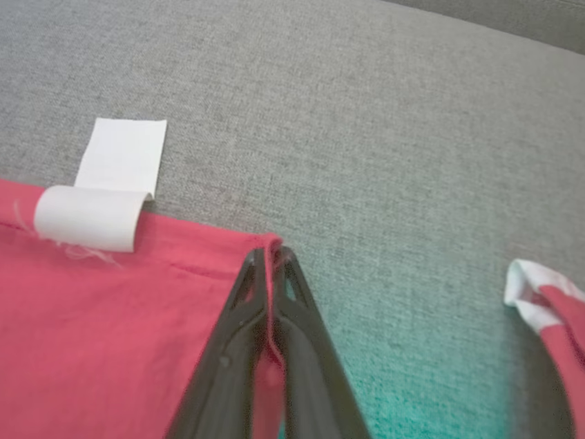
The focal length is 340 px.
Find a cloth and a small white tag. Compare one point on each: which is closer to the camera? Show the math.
Cloth: pixel (8, 347), depth ≈ 8.5 cm
Small white tag: pixel (119, 166), depth ≈ 11.3 cm
Compare the depths: 8.5 < 11.3
Closer: cloth
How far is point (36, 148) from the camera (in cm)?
11.5
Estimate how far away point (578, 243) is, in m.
0.12
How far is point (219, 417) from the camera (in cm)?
5.7
